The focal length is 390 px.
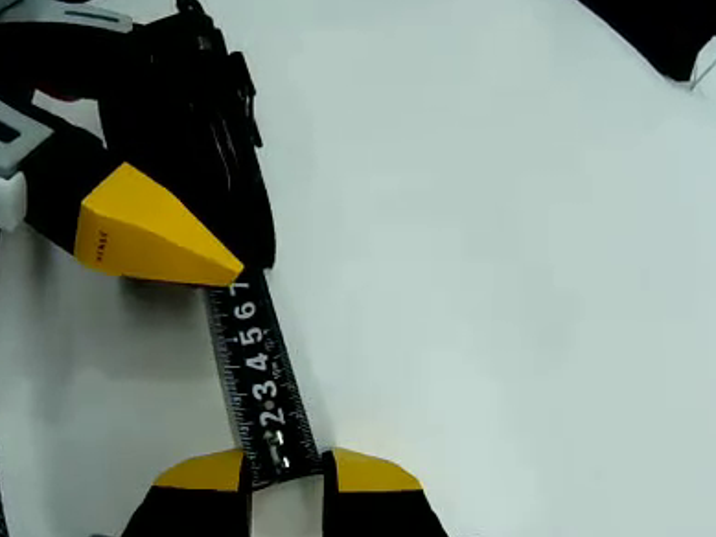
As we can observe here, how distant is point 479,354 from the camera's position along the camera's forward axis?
0.148 m

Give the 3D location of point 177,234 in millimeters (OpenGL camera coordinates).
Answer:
(-51, 10, -102)

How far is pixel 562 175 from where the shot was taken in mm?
191

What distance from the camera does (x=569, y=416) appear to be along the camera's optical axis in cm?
13.9

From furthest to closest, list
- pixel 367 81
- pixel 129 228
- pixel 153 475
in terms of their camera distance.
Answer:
pixel 367 81 → pixel 153 475 → pixel 129 228

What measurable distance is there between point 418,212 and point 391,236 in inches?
0.73

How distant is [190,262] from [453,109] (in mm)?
167

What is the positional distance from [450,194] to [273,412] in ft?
0.405

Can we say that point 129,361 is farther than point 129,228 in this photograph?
Yes

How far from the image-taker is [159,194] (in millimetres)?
102

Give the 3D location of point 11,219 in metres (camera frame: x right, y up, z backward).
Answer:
(-0.099, 0.014, -0.079)

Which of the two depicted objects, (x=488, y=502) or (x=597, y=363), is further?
(x=597, y=363)

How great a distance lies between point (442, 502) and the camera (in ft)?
0.404

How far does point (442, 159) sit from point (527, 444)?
0.445 feet

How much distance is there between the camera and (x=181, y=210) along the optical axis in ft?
0.344

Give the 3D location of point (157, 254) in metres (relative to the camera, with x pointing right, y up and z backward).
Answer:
(-0.058, 0.004, -0.102)

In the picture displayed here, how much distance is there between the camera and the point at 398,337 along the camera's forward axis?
14.8 centimetres

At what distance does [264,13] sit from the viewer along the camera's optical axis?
237 mm

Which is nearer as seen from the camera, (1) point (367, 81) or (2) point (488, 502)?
(2) point (488, 502)

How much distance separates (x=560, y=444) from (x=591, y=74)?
0.268 m

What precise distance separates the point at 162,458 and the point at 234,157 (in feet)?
0.374

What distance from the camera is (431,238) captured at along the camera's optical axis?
16.7 cm

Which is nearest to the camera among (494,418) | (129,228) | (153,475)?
(129,228)
